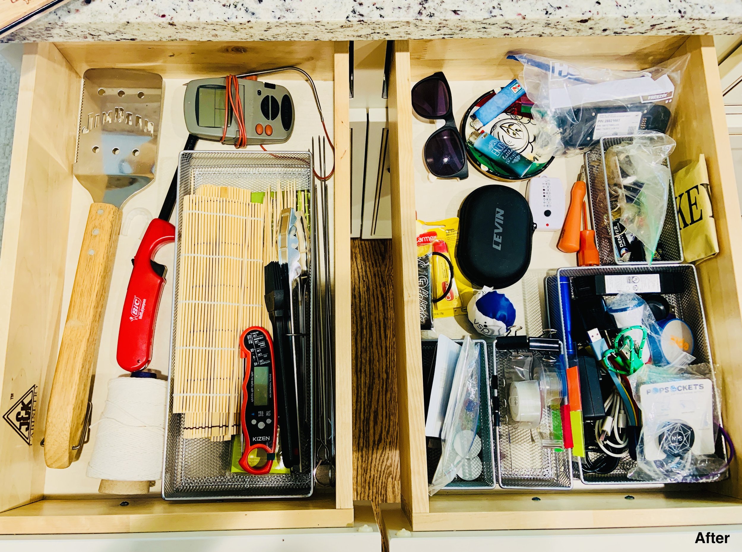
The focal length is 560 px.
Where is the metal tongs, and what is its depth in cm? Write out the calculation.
Pixel: (295, 303)
Opposite edges: (291, 208), (302, 470)
Size in pixels = sqrt((302 - 291)^2 + (470 - 208)^2) = 262 px
Physical size ≈ 27.0 cm
Depth = focal length * physical size / size in pixels = 560 * 27.0 / 262 = 57.7 cm
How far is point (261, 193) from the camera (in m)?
0.62
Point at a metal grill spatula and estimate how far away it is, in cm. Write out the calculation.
Pixel: (109, 188)
Opposite edges: (58, 466), (130, 69)
Size in pixels = sqrt((130 - 58)^2 + (466 - 69)^2) = 403 px
Physical size ≈ 44.5 cm
Depth = focal length * physical size / size in pixels = 560 * 44.5 / 403 = 61.8 cm
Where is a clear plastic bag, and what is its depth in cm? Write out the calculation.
Pixel: (597, 101)
Opposite edges: (531, 110), (677, 95)
Size in pixels = sqrt((677 - 531)^2 + (110 - 95)^2) = 147 px
Physical size ≈ 16.7 cm
Depth = focal length * physical size / size in pixels = 560 * 16.7 / 147 = 63.6 cm
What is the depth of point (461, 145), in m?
0.66
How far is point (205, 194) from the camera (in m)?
0.60
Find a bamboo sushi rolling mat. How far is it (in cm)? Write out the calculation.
Pixel: (221, 300)
Opposite edges: (196, 438), (239, 188)
Size in pixels = sqrt((239 - 196)^2 + (438 - 188)^2) = 254 px
Physical size ≈ 26.1 cm
Depth = focal length * physical size / size in pixels = 560 * 26.1 / 254 = 57.5 cm
